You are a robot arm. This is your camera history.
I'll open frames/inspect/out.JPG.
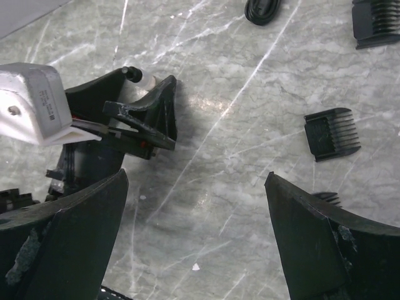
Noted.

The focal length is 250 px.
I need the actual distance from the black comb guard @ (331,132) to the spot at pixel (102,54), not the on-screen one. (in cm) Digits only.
29.7
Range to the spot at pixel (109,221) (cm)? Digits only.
12.2
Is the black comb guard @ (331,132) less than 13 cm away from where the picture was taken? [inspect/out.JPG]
Nope
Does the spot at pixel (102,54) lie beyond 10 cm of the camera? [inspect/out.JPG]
Yep
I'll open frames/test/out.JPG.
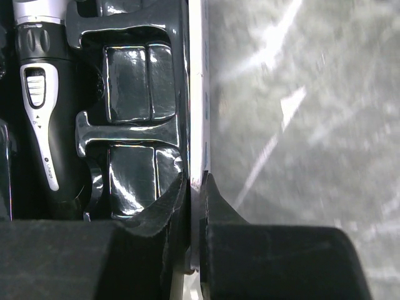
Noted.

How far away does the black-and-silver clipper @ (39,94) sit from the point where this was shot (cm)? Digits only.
13.6
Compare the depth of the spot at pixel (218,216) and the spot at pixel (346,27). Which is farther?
spot at pixel (346,27)
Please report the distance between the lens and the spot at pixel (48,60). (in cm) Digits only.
13.5
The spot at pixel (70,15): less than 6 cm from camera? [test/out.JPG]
Nope
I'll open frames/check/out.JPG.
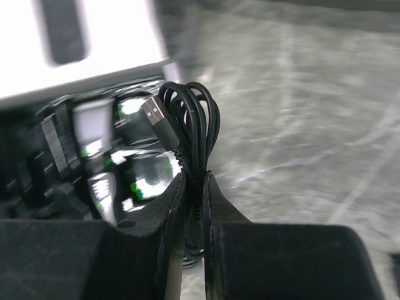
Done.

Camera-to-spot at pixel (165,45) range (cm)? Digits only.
28.2
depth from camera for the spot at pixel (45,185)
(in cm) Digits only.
26.7
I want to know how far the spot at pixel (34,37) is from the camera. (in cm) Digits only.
23.8
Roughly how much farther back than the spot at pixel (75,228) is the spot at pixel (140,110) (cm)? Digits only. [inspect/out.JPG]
11.8
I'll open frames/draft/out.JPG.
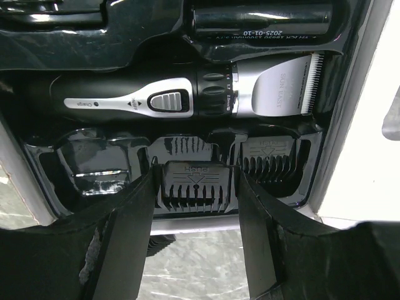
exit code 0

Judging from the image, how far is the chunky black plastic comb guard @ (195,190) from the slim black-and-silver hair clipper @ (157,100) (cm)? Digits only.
5.6
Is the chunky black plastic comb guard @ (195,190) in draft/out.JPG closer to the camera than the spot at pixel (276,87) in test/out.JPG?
Yep
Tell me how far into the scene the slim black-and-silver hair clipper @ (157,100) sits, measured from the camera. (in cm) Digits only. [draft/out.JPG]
13.9
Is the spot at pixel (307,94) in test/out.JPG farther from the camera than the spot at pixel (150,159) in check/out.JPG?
Nope
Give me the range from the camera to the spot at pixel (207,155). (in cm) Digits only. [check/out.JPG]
13.4
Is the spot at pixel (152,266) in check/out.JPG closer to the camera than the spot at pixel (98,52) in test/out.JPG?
Yep
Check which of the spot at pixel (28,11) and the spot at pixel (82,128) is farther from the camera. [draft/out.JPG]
spot at pixel (82,128)
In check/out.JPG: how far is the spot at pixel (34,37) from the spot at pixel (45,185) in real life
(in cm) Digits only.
15.2
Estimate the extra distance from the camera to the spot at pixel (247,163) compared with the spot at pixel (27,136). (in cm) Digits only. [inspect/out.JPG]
12.5
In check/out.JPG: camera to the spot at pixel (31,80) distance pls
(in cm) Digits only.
24.1
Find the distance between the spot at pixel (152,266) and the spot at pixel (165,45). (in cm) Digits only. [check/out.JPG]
26.7
